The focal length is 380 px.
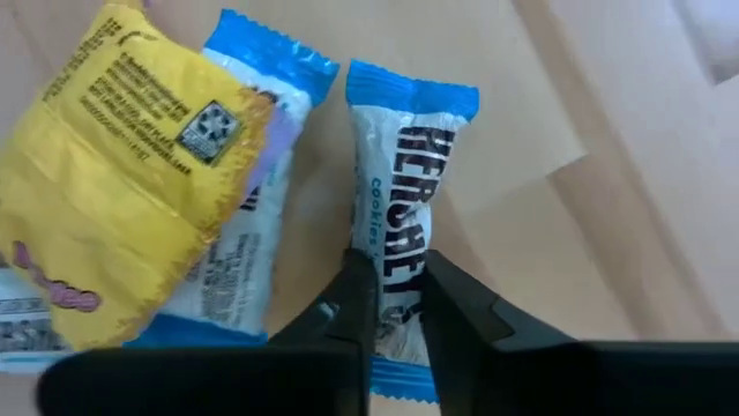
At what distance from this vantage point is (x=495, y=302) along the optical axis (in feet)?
0.242

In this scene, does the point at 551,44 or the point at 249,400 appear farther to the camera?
the point at 551,44

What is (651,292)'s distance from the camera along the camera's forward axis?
0.373ft

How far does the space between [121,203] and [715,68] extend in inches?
6.53

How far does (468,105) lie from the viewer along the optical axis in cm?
9.0

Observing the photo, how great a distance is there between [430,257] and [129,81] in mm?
82

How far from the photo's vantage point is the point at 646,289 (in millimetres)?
114

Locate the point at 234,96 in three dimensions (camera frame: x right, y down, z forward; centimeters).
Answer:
(-2.9, -2.4, 8.2)

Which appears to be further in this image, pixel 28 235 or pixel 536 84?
pixel 536 84

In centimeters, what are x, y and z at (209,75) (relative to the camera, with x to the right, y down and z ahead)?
(-3.5, -2.9, 8.4)

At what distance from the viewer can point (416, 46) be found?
4.39 inches

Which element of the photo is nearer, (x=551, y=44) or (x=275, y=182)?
(x=275, y=182)

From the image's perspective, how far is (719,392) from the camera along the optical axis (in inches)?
1.43

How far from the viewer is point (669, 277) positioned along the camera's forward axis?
0.372ft

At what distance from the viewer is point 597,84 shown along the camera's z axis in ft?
0.368

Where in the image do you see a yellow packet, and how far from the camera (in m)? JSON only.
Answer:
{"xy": [110, 173], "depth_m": 0.081}

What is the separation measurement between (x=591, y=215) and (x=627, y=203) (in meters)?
0.012

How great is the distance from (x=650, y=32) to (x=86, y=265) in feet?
0.539
